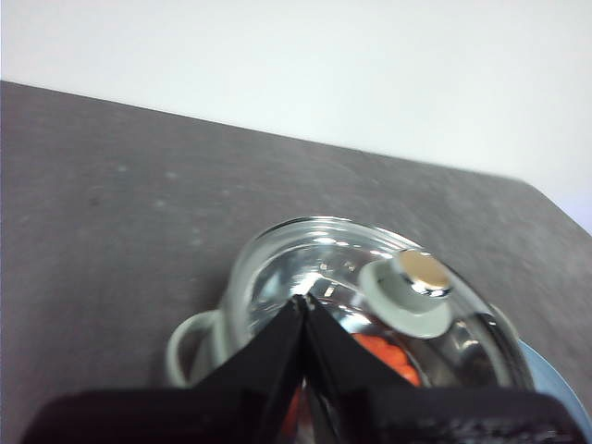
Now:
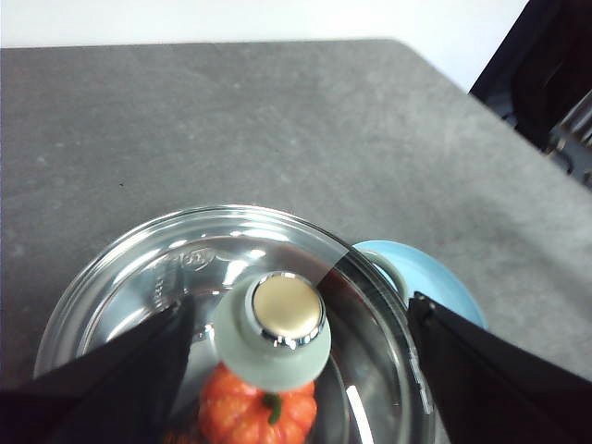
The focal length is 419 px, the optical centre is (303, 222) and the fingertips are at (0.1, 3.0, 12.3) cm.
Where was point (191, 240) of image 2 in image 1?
[337, 243]
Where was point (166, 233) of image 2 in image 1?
[317, 231]
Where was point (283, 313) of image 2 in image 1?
[420, 272]
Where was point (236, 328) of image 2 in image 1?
[377, 285]
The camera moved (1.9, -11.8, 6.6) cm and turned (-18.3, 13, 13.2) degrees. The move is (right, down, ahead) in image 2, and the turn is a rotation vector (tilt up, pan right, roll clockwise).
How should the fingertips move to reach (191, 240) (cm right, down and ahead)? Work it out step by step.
Same point in image 1: (337, 243)
Lens distortion: small
Without the rotation = (337, 243) rotated by (18.3, -13, -13.2) degrees = (229, 109)
Disparity in y = 109 - 240 = -131 px
Pixels from centre = 109 - 222 = -113 px
Depth = (focal length * move down - pixels from centre * move ahead) / disparity = (419 * (-11.8) - (-113) * 6.6) / (-131) = (-4944.2 - (-745.8)) / (-131) = -4198.4 / (-131) = 32.0 cm
Right of the camera = (x - centre x) * depth / focal length = (191 - 303) * 32.0 / 419 = -8.6 cm
Down from the camera = (y - centre y) * depth / focal length = (240 - 222) * 32.0 / 419 = 1.4 cm
Offset = (right, down, depth) - fingertips = (-8.6, 1.4, 32.0) - (0.1, 3.0, 12.3) = (-8.7, -1.6, 19.7) cm
Is that point where the fingertips would close? no
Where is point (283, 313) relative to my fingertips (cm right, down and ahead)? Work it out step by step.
Same point in image 1: (420, 272)
Lens distortion: small
Without the rotation = (420, 272) rotated by (18.3, -13, -13.2) degrees = (316, 121)
Disparity in y = 121 - 313 = -192 px
Pixels from centre = 121 - 222 = -101 px
Depth = (focal length * move down - pixels from centre * move ahead) / disparity = (419 * (-11.8) - (-101) * 6.6) / (-192) = (-4944.2 - (-666.6)) / (-192) = -4277.6 / (-192) = 22.3 cm
Right of the camera = (x - centre x) * depth / focal length = (283 - 303) * 22.3 / 419 = -1.1 cm
Down from the camera = (y - centre y) * depth / focal length = (313 - 222) * 22.3 / 419 = 4.8 cm
Offset = (right, down, depth) - fingertips = (-1.1, 4.8, 22.3) - (0.1, 3.0, 12.3) = (-1.2, 1.8, 10.0) cm
Is that point where the fingertips would close? no
